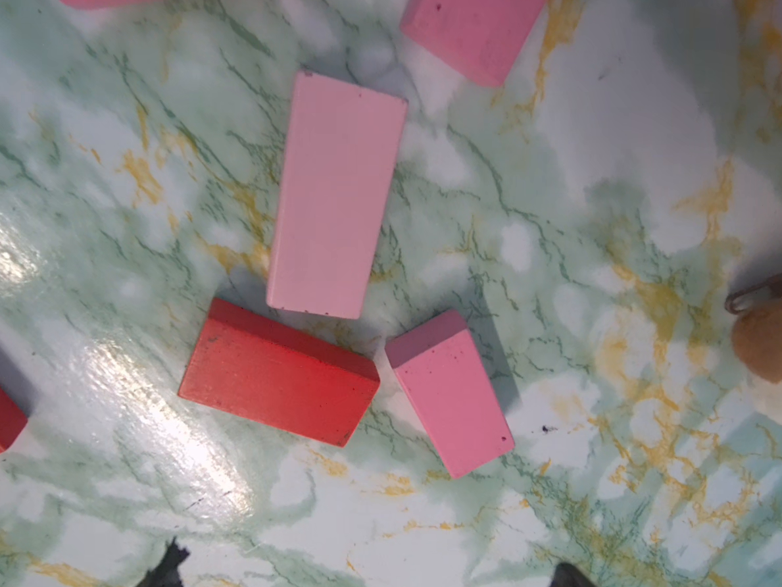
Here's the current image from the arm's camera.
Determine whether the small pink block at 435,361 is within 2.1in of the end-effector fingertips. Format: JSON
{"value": false}

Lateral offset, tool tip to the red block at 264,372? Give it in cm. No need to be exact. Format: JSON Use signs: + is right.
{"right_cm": -3}

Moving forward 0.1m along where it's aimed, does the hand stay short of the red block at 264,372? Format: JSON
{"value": false}

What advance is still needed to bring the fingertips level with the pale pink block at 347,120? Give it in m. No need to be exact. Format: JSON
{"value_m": 0.06}

